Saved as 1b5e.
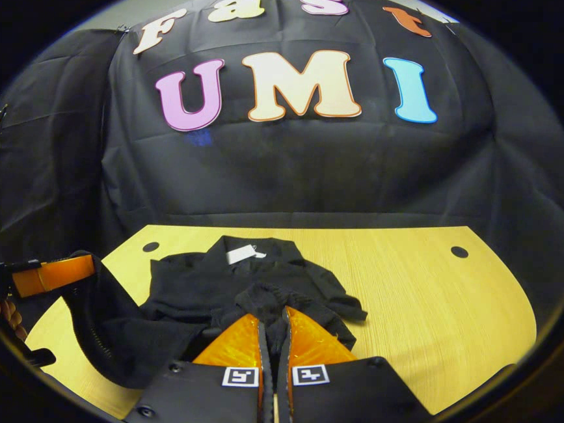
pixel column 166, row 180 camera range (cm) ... 74.5
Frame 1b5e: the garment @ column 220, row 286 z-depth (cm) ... 32.9
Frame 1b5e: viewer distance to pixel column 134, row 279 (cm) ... 35.5
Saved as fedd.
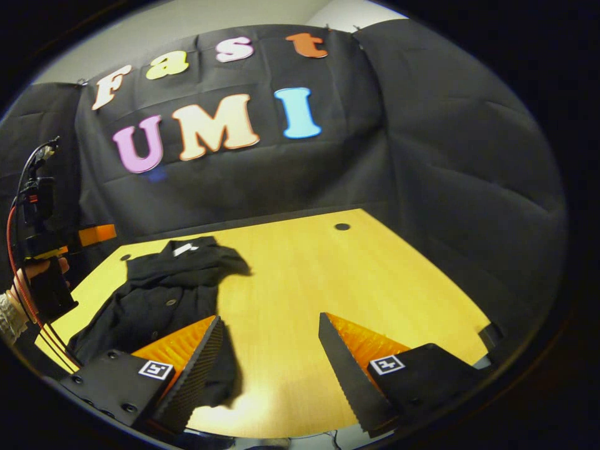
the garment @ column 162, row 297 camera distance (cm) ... 35.1
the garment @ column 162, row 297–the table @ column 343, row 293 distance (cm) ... 38.9
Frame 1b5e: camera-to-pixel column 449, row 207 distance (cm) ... 66.8
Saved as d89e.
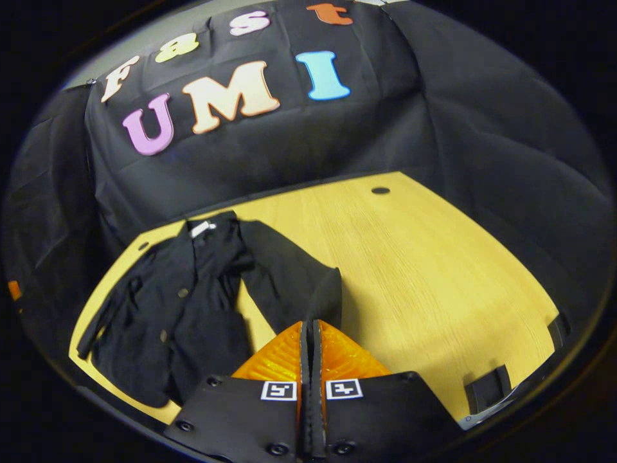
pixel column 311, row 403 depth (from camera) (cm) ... 5.6
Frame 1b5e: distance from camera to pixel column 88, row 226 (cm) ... 63.8
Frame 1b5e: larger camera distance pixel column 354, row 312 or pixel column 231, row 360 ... pixel column 354, row 312
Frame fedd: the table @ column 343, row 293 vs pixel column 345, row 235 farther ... pixel column 345, row 235
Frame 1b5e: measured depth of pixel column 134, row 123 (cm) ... 63.5
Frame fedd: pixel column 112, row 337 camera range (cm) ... 20.9
